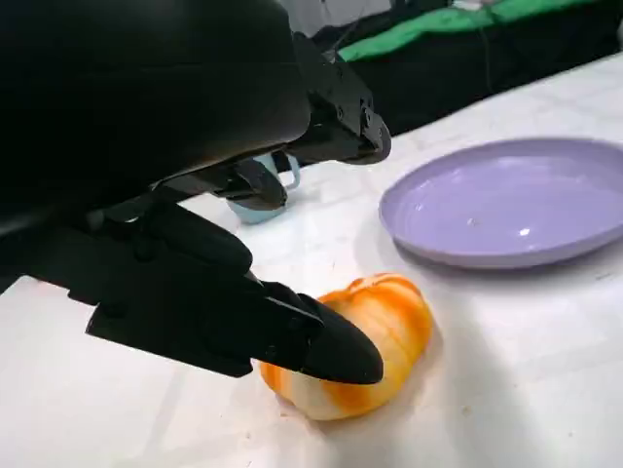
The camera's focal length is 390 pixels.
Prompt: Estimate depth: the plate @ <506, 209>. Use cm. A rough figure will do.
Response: From the lens, the plate @ <506, 209> is about 32 centimetres away.

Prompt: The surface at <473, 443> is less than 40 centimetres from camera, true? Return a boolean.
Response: True

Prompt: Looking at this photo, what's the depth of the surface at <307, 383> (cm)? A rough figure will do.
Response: From the viewpoint of this photo, the surface at <307, 383> is 19 centimetres away.

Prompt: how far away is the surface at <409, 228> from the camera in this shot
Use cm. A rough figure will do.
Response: The surface at <409, 228> lies at roughly 34 centimetres from the camera.

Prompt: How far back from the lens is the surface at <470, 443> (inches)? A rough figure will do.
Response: Relative to the camera, the surface at <470, 443> sits at a depth of 7 inches.

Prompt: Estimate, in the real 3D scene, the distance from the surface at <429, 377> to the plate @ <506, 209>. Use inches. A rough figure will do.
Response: The surface at <429, 377> and the plate @ <506, 209> sit about 7 inches from each other.

